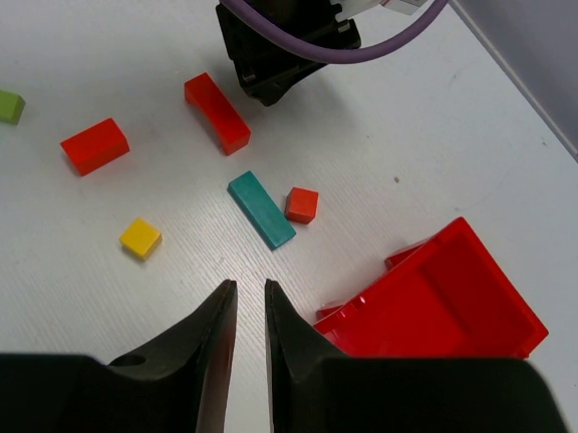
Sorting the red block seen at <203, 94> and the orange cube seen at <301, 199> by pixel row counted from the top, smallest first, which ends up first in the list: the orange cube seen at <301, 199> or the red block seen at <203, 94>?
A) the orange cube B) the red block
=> B)
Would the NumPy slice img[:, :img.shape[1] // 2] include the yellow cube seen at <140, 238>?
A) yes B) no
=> A)
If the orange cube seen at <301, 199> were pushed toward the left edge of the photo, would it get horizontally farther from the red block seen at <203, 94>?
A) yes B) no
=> B)
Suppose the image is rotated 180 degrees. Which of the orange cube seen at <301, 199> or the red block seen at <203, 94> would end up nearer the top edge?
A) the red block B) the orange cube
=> B)
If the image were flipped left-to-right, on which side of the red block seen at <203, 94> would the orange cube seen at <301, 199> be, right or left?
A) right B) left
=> B)
